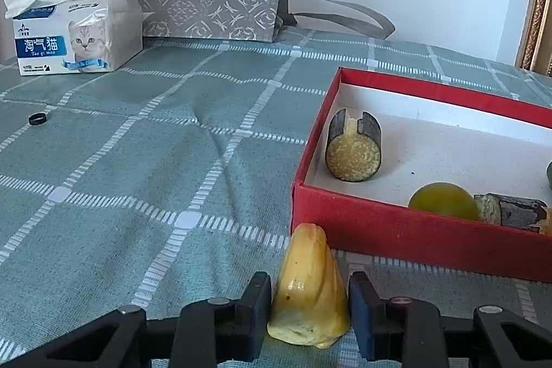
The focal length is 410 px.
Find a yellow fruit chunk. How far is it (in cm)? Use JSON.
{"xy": [308, 305], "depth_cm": 13.2}
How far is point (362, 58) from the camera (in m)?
0.474
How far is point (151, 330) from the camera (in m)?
0.091
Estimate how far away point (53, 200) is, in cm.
20.6
